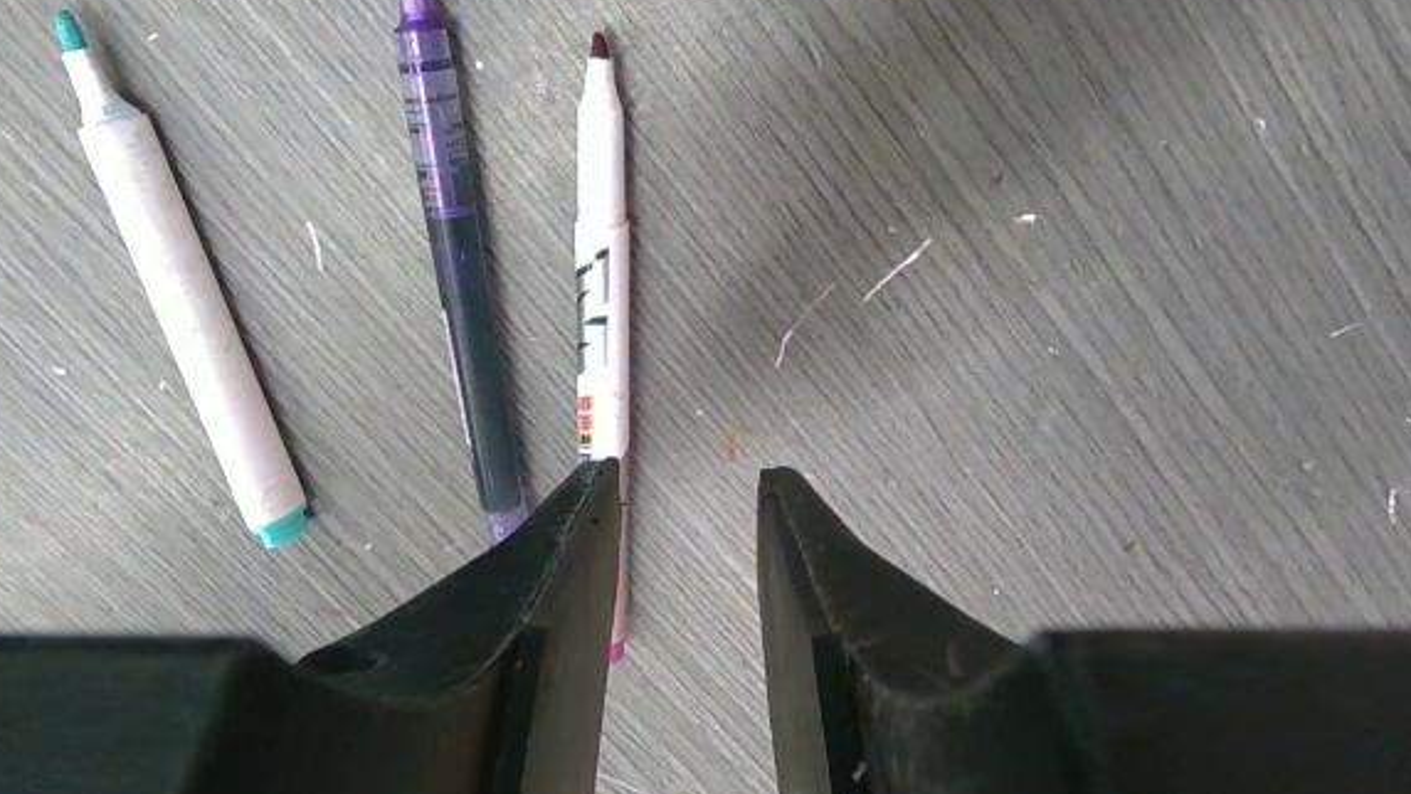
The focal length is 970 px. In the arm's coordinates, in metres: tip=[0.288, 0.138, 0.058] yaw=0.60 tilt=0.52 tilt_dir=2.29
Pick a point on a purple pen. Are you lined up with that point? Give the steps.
Purple pen: at (447, 178)
Spot straight below the gripper: (706, 374)
Error right in the image ≈ -0.046 m
Error up in the image ≈ 0.040 m
Image right, in the arm's axes = (cos(yaw), sin(yaw)) = (cos(0.60), sin(0.60)) = (0.825, 0.565)
Image up, in the arm's axes = (-sin(yaw), cos(yaw)) = (-0.565, 0.825)
Move = error right × image right + error up × image up = -0.046 × (0.825, 0.565) + 0.040 × (-0.565, 0.825) = (-0.061, 0.007) m
Target = tip + move = (0.288, 0.138) + (-0.061, 0.007) = (0.227, 0.145) m
Distance to move = √((-0.061)² + 0.007²) = 0.061 m
Lined up (within 0.02 m)? 0.061 ≥ 0.02, so no
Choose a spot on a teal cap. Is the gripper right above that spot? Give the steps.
Teal cap: at (287, 528)
Spot straight below the gripper: (706, 374)
Error right in the image ≈ -0.091 m
Error up in the image ≈ -0.036 m
Image right, in the arm's axes = (cos(yaw), sin(yaw)) = (cos(0.60), sin(0.60)) = (0.825, 0.565)
Image up, in the arm's axes = (-sin(yaw), cos(yaw)) = (-0.565, 0.825)
Move = error right × image right + error up × image up = -0.091 × (0.825, 0.565) + (-0.036) × (-0.565, 0.825) = (-0.055, -0.081) m
Target = tip + move = (0.288, 0.138) + (-0.055, -0.081) = (0.233, 0.057) m
Distance to move = √((-0.055)² + (-0.081)²) = 0.098 m
Lined up (within 0.02 m)? 0.098 ≥ 0.02, so no
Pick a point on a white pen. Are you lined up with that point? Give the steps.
White pen: at (117, 136)
Spot straight below the gripper: (706, 374)
Error right in the image ≈ -0.110 m
Error up in the image ≈ 0.048 m
Image right, in the arm's axes = (cos(yaw), sin(yaw)) = (cos(0.60), sin(0.60)) = (0.825, 0.565)
Image up, in the arm's axes = (-sin(yaw), cos(yaw)) = (-0.565, 0.825)
Move = error right × image right + error up × image up = -0.110 × (0.825, 0.565) + 0.048 × (-0.565, 0.825) = (-0.118, -0.023) m
Target = tip + move = (0.288, 0.138) + (-0.118, -0.023) = (0.170, 0.115) m
Distance to move = √((-0.118)² + (-0.023)²) = 0.120 m
Lined up (within 0.02 m)? 0.120 ≥ 0.02, so no
